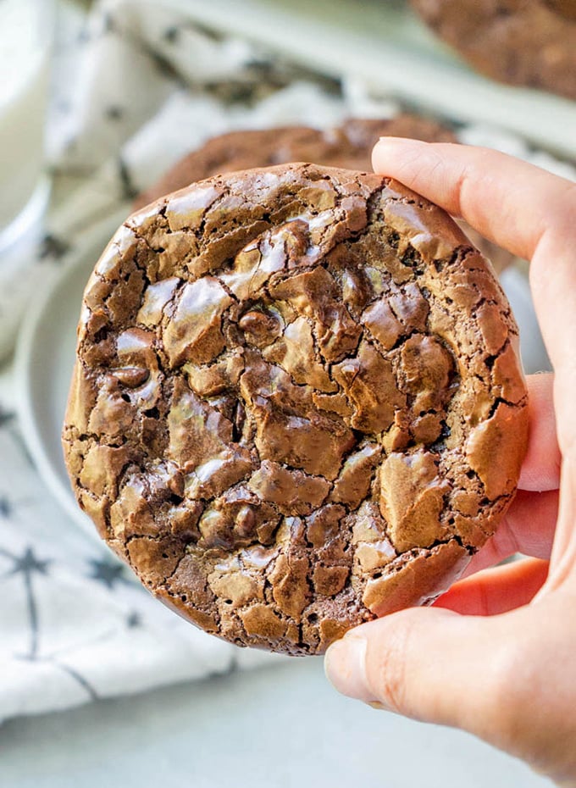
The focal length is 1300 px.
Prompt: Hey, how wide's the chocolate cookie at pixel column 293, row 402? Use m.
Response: 0.088 meters

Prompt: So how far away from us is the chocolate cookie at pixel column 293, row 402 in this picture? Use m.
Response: 0.235 meters

